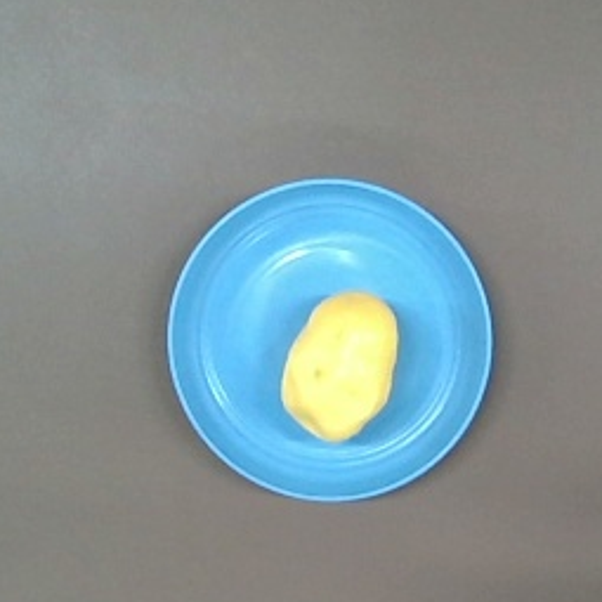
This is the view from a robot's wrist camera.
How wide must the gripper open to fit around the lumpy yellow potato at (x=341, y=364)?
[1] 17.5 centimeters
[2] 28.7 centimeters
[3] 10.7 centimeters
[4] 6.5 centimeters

[4] 6.5 centimeters

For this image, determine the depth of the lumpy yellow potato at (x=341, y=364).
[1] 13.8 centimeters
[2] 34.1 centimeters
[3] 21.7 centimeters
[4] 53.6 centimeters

[4] 53.6 centimeters

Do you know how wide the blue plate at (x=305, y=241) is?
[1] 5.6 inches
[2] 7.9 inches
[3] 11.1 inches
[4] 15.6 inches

[2] 7.9 inches

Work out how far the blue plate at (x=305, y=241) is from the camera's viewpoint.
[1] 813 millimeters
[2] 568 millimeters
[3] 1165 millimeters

[2] 568 millimeters

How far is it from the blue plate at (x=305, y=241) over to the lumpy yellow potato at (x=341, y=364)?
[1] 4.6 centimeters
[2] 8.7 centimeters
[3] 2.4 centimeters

[2] 8.7 centimeters

